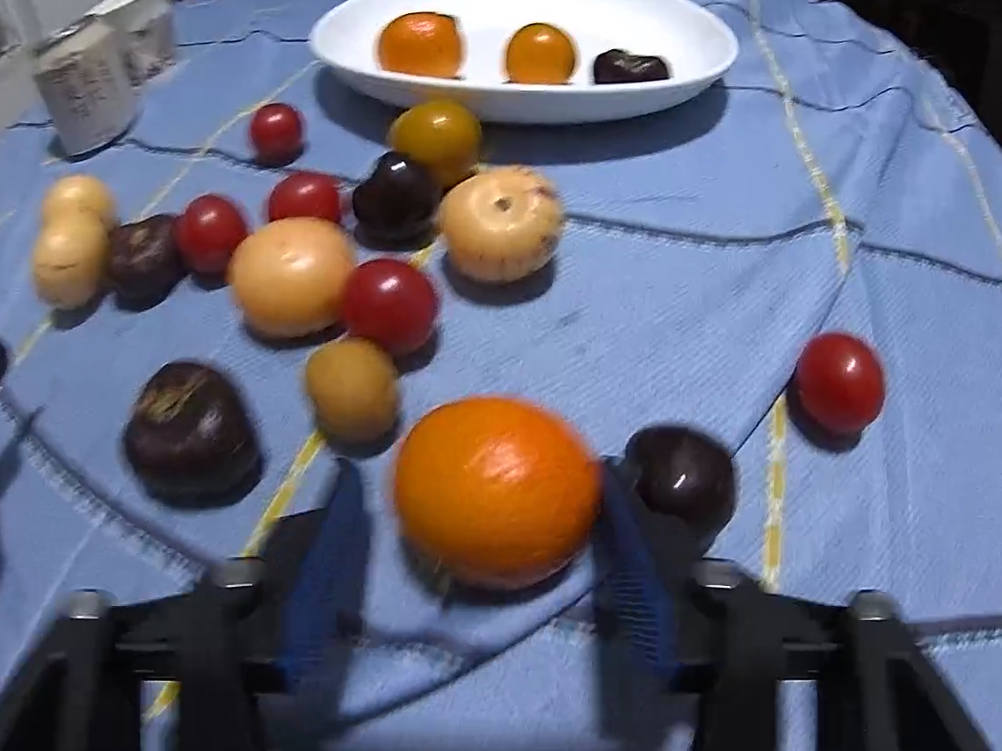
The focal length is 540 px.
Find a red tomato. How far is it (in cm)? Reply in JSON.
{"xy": [838, 383], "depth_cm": 12.8}
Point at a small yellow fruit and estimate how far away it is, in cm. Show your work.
Location: (352, 390)
Opposite edges: (342, 340), (365, 445)
Size in pixels = sqrt((365 - 342)**2 + (445 - 340)**2) = 107 px
True size ~ 2.9 cm
Depth = focal length * true size / size in pixels = 540 * 2.9 / 107 = 14.6 cm
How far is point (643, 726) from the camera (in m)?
0.096
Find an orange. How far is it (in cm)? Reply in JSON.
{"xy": [497, 493], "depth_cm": 9.7}
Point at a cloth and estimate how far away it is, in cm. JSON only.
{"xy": [918, 227], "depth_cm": 19.8}
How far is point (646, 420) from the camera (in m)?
0.148
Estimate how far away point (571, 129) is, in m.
0.250
